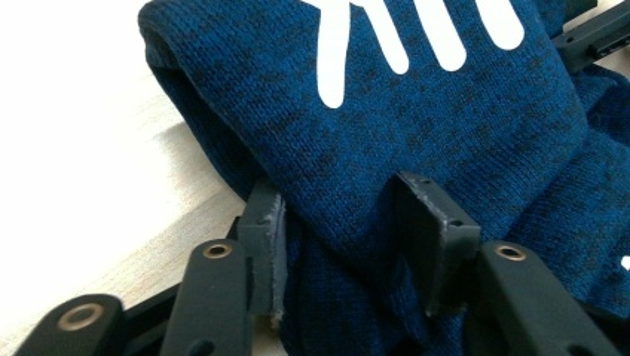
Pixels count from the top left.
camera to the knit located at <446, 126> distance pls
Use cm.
approximately 11.7 cm
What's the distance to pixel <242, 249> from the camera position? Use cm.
approximately 6.5 cm
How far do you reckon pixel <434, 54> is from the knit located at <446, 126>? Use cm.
approximately 2.6 cm
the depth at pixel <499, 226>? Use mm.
approximately 100 mm
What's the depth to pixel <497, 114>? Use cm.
approximately 12.2 cm
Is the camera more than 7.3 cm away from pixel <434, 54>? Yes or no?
yes
